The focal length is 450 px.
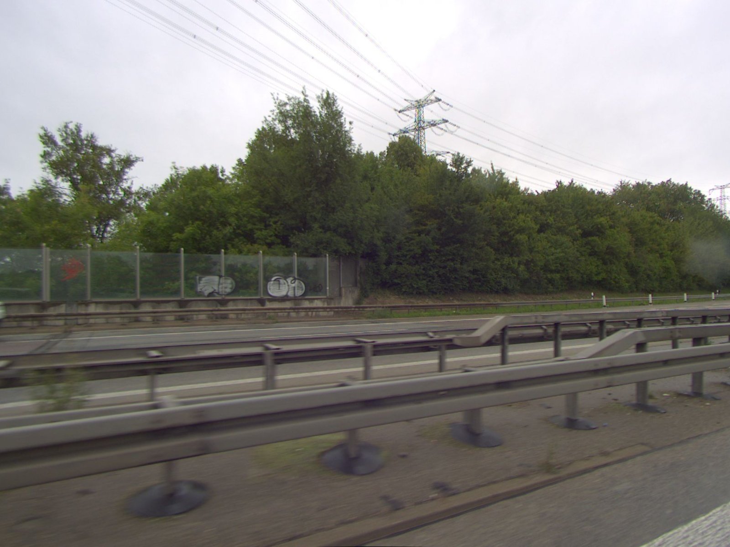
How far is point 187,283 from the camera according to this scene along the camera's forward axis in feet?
87.3

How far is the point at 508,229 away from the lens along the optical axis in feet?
133

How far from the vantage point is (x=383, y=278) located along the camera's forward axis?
3536 centimetres

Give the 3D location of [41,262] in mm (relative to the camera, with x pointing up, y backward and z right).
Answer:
(542, -23837, -16843)

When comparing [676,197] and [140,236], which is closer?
[140,236]

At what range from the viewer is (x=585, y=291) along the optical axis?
4656cm

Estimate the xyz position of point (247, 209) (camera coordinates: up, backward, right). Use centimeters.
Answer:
(378, -2772, -722)

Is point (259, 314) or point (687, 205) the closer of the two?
point (259, 314)

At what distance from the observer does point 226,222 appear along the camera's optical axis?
1134 inches

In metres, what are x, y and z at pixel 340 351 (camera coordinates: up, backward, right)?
(-1.07, -6.36, -0.34)

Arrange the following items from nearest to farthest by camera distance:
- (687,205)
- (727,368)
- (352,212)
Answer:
(727,368)
(352,212)
(687,205)

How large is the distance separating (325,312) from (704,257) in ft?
219

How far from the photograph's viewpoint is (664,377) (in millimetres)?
6603

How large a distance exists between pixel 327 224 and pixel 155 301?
36.8 feet

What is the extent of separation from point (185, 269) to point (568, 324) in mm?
23695

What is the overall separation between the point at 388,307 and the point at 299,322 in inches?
451

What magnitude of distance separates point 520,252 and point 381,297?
578 inches

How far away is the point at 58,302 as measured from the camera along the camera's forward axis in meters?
16.1

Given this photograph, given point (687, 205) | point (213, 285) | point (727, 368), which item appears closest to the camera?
point (727, 368)

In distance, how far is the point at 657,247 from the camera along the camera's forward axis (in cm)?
6199

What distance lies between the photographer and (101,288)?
70.4ft

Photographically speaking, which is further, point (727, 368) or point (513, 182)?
point (513, 182)

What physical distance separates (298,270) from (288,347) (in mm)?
21007
